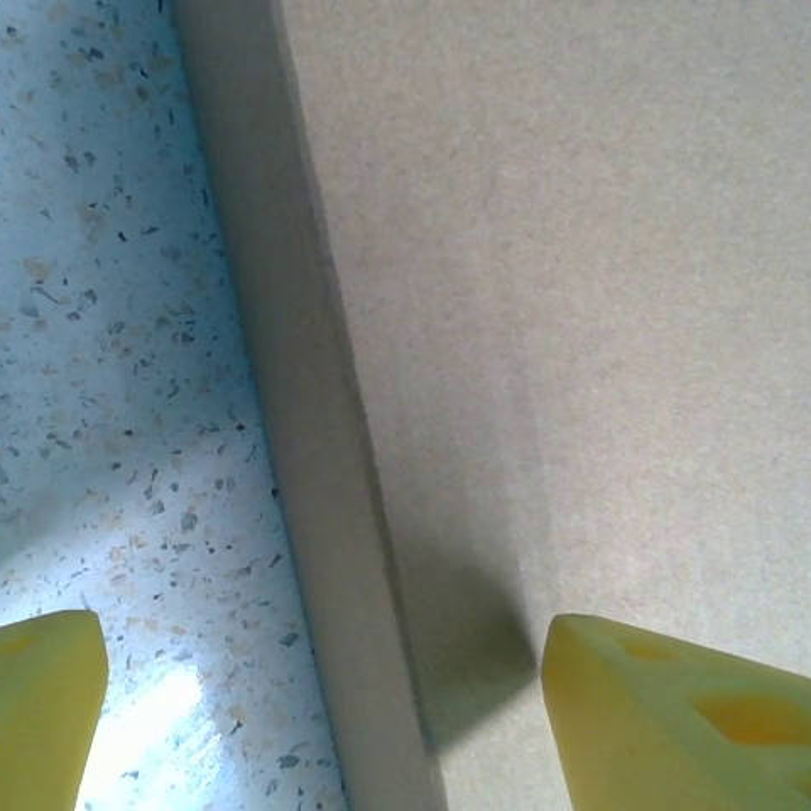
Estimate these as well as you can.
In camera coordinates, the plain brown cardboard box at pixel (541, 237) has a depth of 99 mm.
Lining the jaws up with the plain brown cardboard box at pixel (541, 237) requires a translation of 32 mm to the right and 50 mm up.
